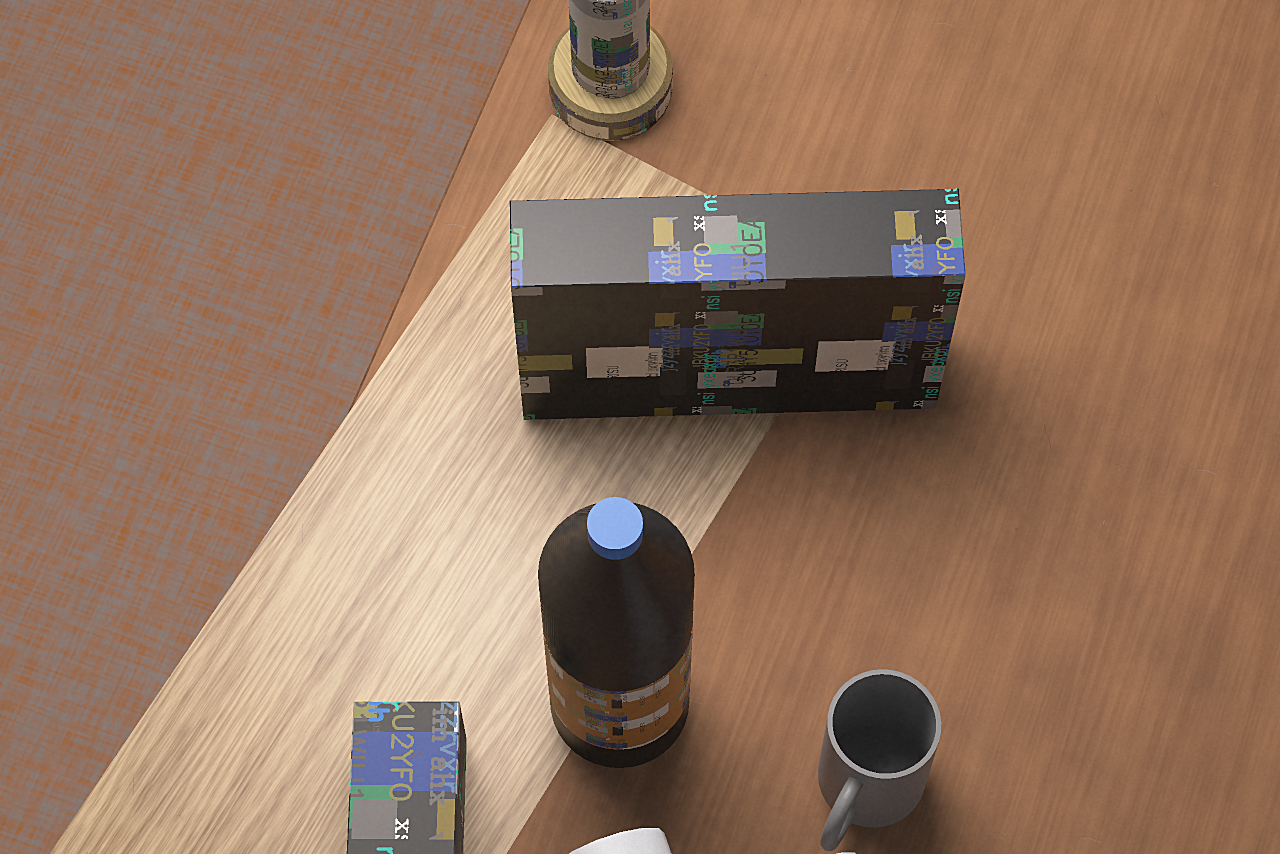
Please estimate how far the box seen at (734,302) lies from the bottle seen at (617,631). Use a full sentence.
The actual distance between the box seen at (734,302) and the bottle seen at (617,631) is close to 0.26 meters.

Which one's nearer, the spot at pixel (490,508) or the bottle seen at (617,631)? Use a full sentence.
Out of the spot at pixel (490,508) and the bottle seen at (617,631), closest to the camera is the bottle seen at (617,631).

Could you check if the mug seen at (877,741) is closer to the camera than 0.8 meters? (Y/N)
N

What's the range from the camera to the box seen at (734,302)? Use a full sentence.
The image puts the box seen at (734,302) at a depth of 1.81 meters.

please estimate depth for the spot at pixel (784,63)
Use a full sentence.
The spot at pixel (784,63) has a depth from the camera of 2.07 meters.

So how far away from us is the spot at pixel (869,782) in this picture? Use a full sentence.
The spot at pixel (869,782) lies at roughly 1.77 meters from the camera.

